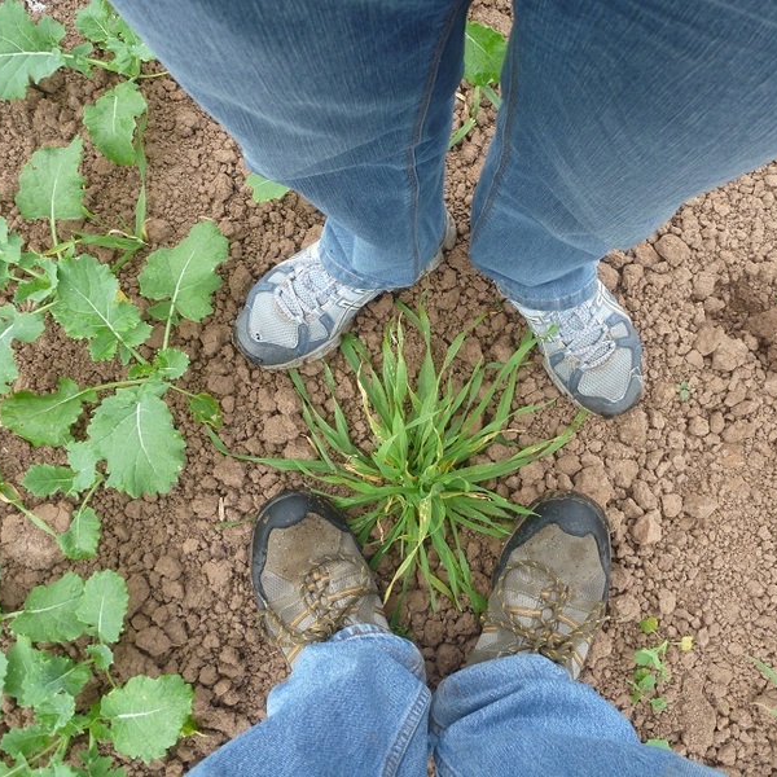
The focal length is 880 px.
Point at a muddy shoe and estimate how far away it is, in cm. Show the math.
Location: (303, 308)
Edge pixels: (236, 342), (453, 231)
Span in the image = √((453 - 236)² + (342 - 231)²) = 244 px
True span ≈ 26.0 cm
Depth = focal length × true span / span in the image = 880 × 26.0 / 244 = 93.8 cm
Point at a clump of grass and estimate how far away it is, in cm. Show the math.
Location: (420, 452)
Edge pixels: (399, 302), (435, 605)
Span in the image = √((435 - 399)² + (605 - 302)²) = 305 px
True span ≈ 32.6 cm
Depth = focal length × true span / span in the image = 880 × 32.6 / 305 = 94.1 cm
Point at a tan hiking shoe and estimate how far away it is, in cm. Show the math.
Location: (549, 584)
Edge pixels: (523, 652), (584, 496)
Span in the image = √((584 - 523)² + (652 - 496)²) = 168 px
True span ≈ 18.0 cm
Depth = focal length × true span / span in the image = 880 × 18.0 / 168 = 94.3 cm
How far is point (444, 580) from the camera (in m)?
0.96
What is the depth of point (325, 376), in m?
0.97
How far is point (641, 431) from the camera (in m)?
0.97
